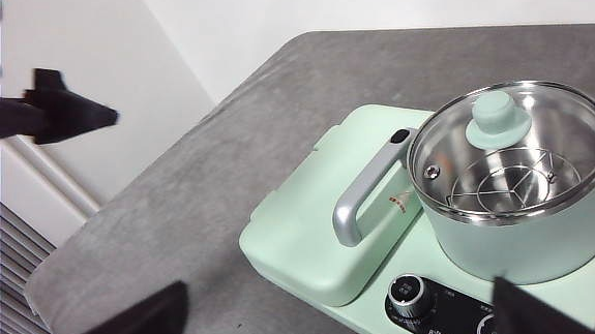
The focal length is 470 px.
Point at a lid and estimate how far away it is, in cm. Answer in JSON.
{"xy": [511, 152], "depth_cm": 37.3}
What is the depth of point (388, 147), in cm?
46.4
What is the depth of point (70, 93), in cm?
39.1
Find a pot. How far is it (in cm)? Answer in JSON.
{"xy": [515, 173], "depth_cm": 37.5}
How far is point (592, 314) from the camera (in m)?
0.347
